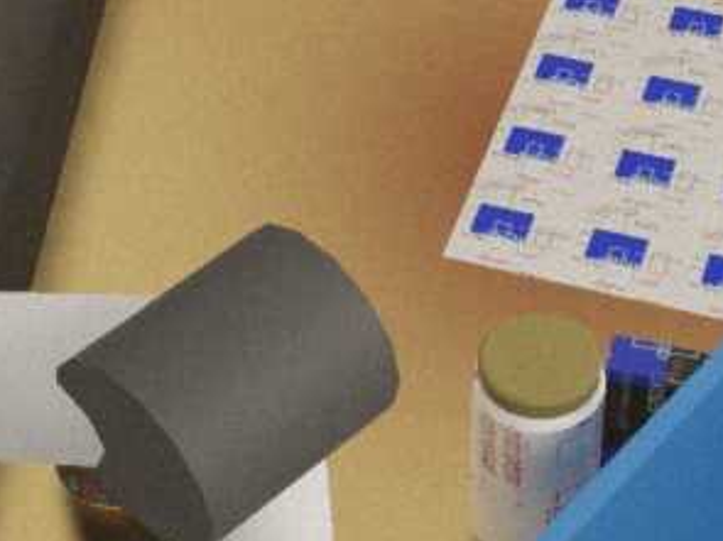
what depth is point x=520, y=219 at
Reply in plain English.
As far as I can tell, point x=520, y=219 is 1.41 m from the camera.
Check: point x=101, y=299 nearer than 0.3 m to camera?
Nope
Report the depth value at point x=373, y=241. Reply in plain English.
The range from the camera to point x=373, y=241 is 1.41 m.
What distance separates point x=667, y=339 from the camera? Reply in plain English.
The distance from the camera to point x=667, y=339 comes out to 1.34 m.
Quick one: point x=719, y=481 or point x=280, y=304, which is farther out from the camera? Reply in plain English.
Comparing point x=280, y=304 with point x=719, y=481, the object at greater depth is point x=719, y=481.
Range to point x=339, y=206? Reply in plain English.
From where the picture was taken, point x=339, y=206 is about 1.43 m away.
